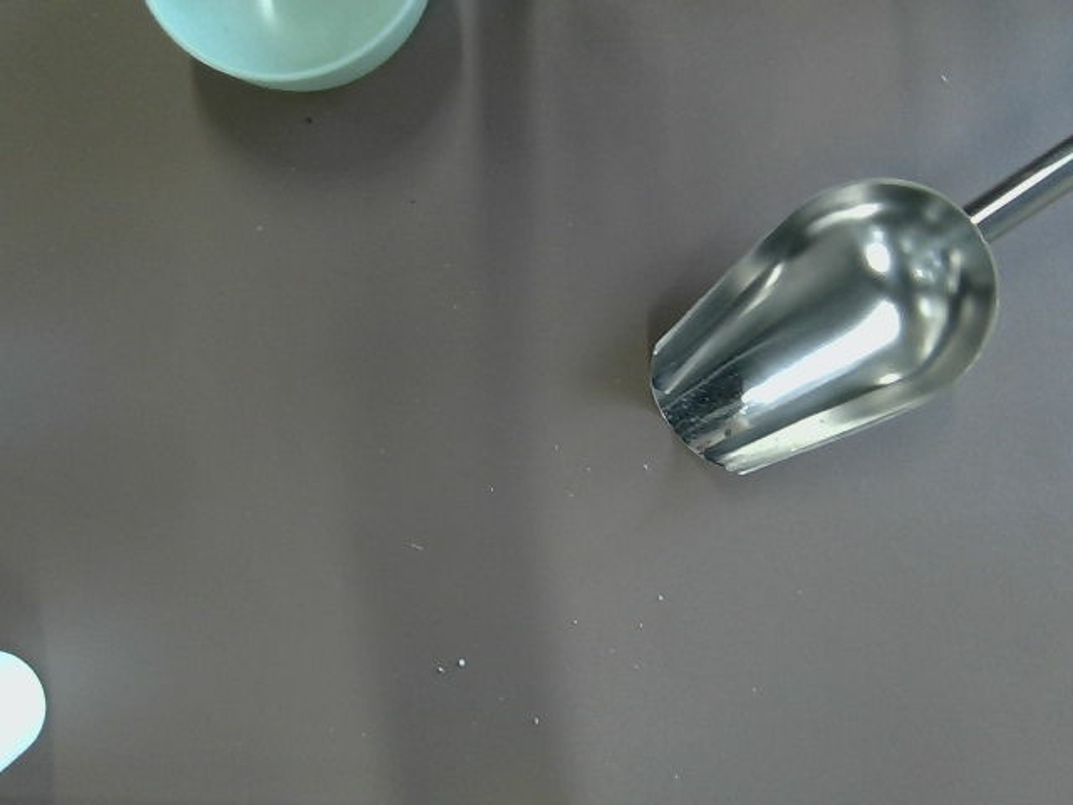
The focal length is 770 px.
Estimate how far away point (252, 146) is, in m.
0.385
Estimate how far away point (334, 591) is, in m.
0.384
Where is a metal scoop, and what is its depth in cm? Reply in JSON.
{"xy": [862, 306], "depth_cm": 33.6}
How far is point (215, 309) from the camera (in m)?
0.387
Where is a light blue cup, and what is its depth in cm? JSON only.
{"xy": [304, 46], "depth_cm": 37.4}
